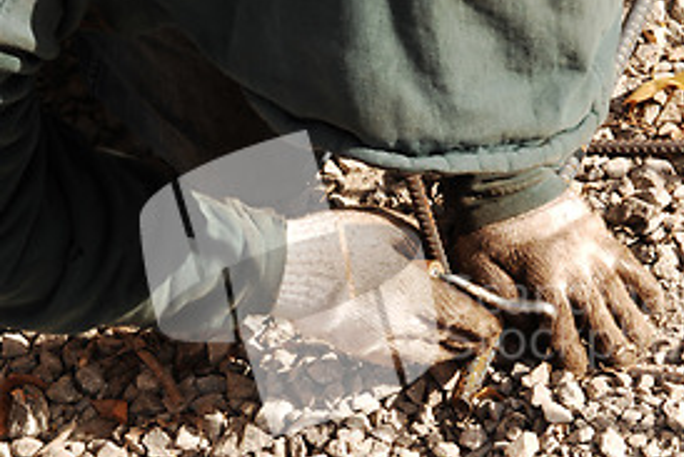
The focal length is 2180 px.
[request] Relative to the camera, is the work glove at <375, 293> nearer than point <283, 66>?
[reply] No.
[request] Would point <655, 178> be more than 300 cm from the camera in this shot?
[reply] No.
[request] The work glove at <375, 293> to point <655, 178>, how far?
[reply] I'd say 25 cm.
